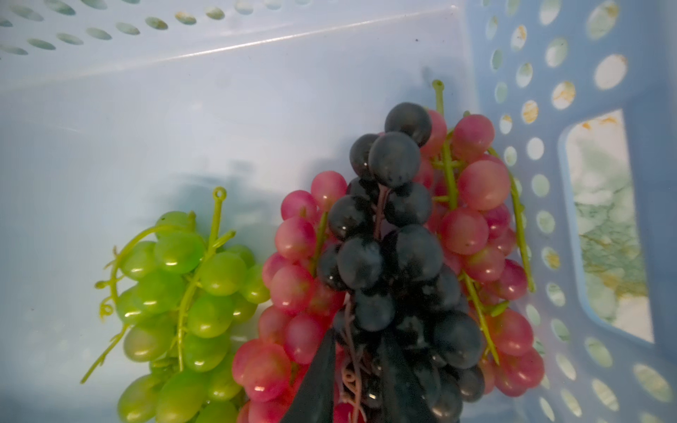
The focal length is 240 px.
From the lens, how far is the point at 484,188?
0.094m

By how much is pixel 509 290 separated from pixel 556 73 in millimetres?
86

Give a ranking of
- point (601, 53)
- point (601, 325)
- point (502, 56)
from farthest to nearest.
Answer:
point (502, 56), point (601, 325), point (601, 53)

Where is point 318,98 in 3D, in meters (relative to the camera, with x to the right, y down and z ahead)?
(-0.019, -0.058, 0.135)

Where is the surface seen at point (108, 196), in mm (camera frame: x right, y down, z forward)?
(-140, -6, 135)

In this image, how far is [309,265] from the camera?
0.104 m

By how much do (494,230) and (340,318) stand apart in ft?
0.242

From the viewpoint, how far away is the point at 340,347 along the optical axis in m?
0.084

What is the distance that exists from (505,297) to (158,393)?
16.2 cm

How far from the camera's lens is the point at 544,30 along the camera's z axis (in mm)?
91

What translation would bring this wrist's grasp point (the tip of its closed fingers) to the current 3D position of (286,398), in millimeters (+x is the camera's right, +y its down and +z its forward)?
(-27, 22, 1)

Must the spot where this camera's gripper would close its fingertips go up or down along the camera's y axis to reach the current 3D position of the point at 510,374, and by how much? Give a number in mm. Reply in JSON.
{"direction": "down", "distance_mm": 25}

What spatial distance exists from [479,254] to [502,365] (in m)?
0.059

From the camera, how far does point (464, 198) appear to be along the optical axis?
100 millimetres

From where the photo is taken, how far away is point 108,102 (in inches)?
5.30

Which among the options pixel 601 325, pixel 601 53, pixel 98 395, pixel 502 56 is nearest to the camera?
pixel 601 53

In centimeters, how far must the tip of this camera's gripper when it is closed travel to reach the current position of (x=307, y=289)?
2.7

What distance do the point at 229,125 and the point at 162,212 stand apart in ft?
0.200

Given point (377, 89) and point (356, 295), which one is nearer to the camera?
point (356, 295)

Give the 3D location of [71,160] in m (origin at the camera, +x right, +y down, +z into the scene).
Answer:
(-0.161, -0.025, 0.135)

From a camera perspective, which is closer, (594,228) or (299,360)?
(299,360)

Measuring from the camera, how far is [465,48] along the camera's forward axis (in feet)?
0.438

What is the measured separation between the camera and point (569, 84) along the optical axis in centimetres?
8.5

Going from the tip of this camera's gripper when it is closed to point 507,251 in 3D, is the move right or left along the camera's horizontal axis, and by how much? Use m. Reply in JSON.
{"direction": "right", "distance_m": 0.070}

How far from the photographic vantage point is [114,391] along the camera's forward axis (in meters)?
0.138

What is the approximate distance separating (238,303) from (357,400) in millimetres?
65

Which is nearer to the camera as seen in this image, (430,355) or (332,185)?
(430,355)
